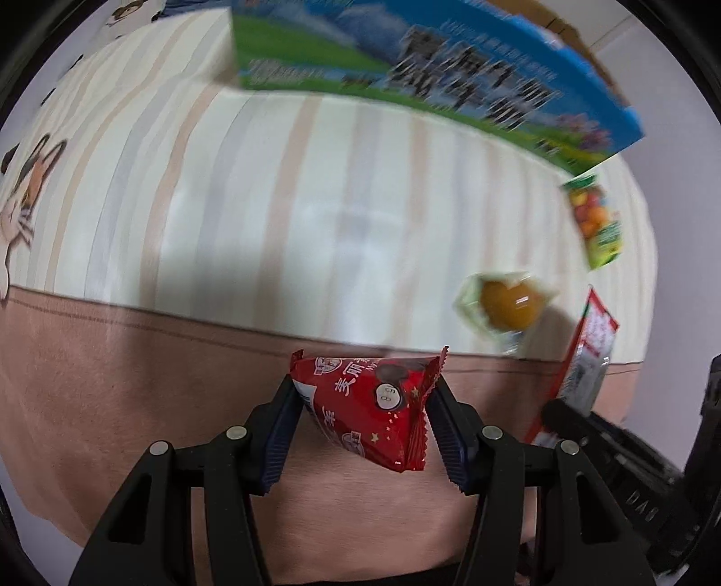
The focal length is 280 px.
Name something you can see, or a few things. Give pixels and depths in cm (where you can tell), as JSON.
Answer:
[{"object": "wrapped orange egg", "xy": [508, 304]}, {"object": "striped tablecloth", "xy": [270, 203], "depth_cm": 14.6}, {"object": "green candy bag", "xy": [595, 220]}, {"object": "small red triangular snack packet", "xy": [374, 406], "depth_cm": 8.3}]

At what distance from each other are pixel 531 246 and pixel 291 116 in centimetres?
20.3

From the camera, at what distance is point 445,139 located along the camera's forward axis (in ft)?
0.57

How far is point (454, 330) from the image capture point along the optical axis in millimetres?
173

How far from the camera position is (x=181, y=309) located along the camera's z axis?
135 millimetres

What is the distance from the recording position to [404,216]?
6.47 inches

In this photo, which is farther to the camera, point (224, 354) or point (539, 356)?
point (539, 356)

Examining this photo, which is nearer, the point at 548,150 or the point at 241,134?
the point at 241,134

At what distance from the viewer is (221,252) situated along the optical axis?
5.53 inches

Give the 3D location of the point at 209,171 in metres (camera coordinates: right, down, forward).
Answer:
(-0.096, -0.083, 0.138)

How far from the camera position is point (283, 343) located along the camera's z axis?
152 mm

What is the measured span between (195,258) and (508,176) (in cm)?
23.4

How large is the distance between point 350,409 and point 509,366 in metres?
0.15

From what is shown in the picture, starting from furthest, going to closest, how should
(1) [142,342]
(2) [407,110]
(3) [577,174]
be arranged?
1. (3) [577,174]
2. (2) [407,110]
3. (1) [142,342]

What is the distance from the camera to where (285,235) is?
0.15 meters

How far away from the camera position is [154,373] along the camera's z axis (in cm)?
13.0

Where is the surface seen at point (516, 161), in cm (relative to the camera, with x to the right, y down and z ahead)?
(13.3, -12.5, 19.0)

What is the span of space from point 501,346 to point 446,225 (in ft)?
0.31
